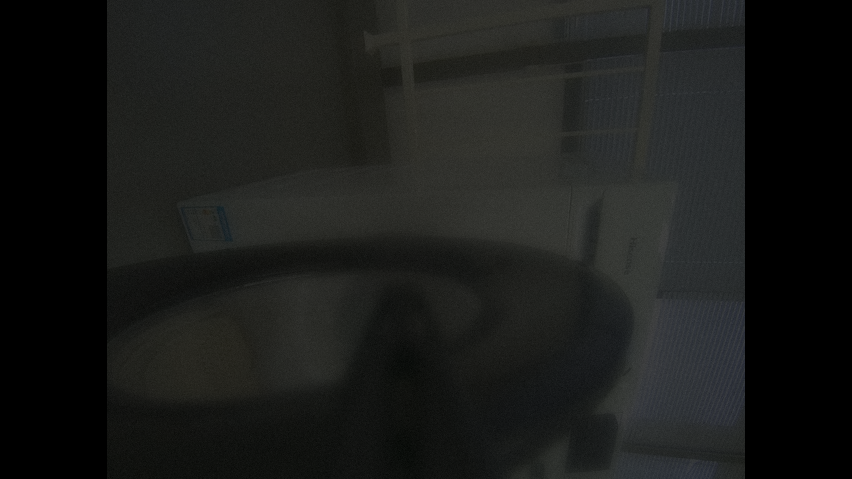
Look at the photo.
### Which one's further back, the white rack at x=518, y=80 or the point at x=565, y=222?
white rack at x=518, y=80

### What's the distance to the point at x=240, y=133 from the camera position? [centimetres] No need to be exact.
68

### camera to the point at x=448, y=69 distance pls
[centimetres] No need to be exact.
106

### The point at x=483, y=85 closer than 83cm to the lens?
no

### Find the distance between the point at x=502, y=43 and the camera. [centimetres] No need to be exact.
100

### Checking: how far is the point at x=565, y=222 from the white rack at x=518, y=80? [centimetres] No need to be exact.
76

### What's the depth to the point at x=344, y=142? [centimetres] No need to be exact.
106

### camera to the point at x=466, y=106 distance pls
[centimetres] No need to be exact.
110

